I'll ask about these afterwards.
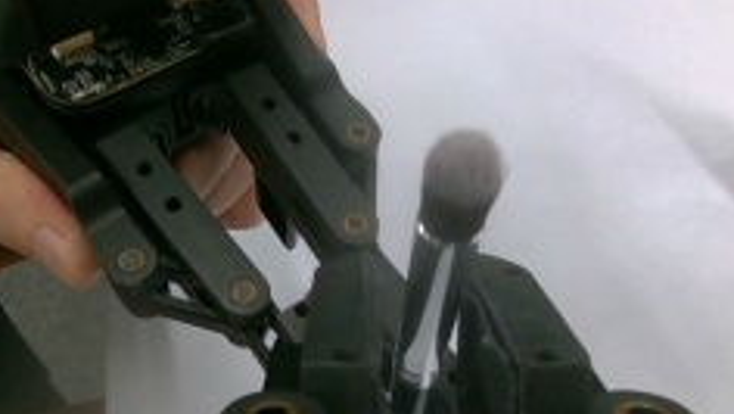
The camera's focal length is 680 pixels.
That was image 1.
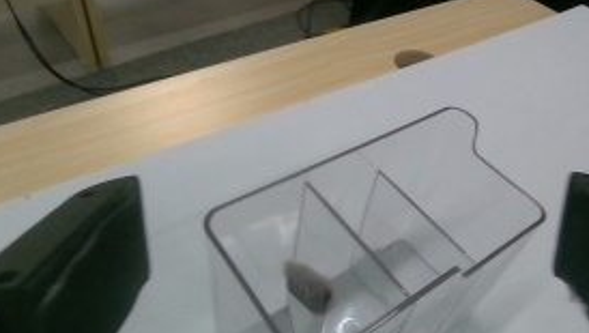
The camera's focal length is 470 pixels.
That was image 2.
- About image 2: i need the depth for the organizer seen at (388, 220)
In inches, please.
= 8.1
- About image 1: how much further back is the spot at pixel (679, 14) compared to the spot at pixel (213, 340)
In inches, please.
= 2.7
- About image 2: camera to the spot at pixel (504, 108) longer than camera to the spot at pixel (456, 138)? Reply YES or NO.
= YES
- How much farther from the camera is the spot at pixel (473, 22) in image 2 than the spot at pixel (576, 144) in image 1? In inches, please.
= 8.0
